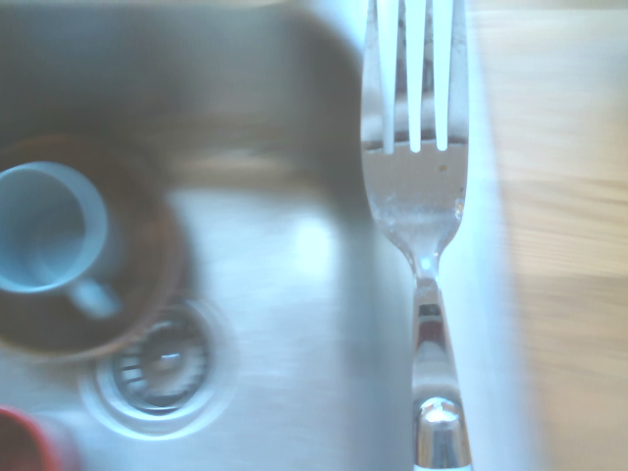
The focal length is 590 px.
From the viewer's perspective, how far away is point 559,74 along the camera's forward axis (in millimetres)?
449

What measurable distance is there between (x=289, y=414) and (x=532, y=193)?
0.769 feet

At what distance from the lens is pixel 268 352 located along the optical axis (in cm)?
43.6

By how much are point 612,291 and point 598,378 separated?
6.0 centimetres

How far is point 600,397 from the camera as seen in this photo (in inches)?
15.61

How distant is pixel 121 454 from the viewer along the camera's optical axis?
1.387 feet

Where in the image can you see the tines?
(429,108)

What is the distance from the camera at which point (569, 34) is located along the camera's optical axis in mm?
455

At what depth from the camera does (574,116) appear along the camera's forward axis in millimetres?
441

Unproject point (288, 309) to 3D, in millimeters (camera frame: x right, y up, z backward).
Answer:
(-20, -59, -441)

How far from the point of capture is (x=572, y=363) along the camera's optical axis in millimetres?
403

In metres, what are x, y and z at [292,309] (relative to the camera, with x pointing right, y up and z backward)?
(-0.017, -0.059, -0.441)

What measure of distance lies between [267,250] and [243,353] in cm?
7.8

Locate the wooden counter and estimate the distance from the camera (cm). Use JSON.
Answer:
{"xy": [559, 195], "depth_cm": 43.0}

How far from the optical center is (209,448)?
0.421m

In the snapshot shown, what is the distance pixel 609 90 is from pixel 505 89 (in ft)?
0.246

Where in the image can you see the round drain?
[162, 364]
